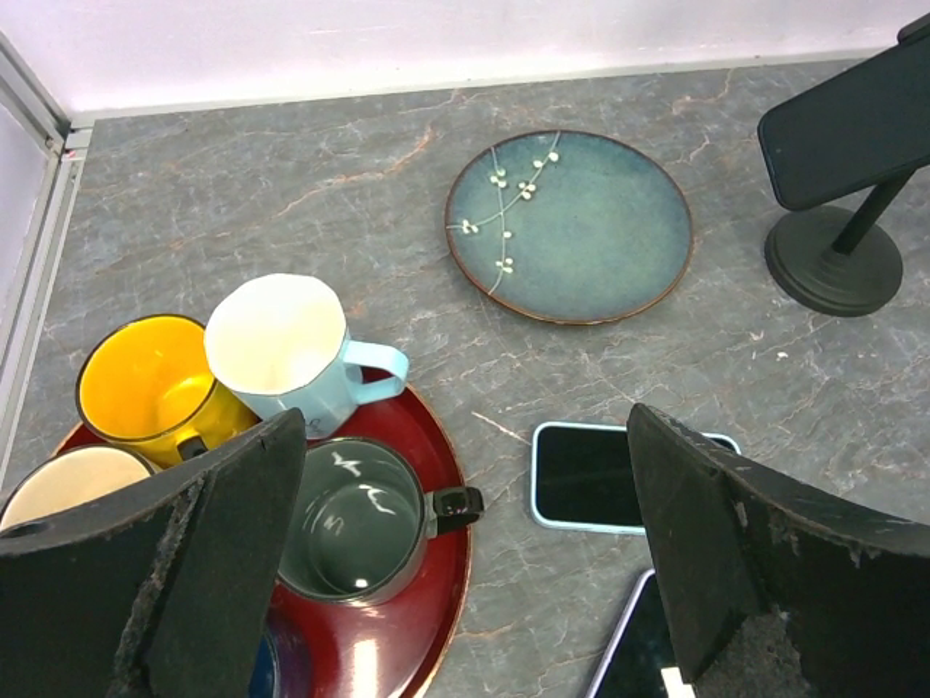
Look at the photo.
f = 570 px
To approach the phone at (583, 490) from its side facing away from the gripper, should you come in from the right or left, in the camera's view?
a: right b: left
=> a
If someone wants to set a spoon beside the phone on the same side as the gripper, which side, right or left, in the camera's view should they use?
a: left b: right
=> a
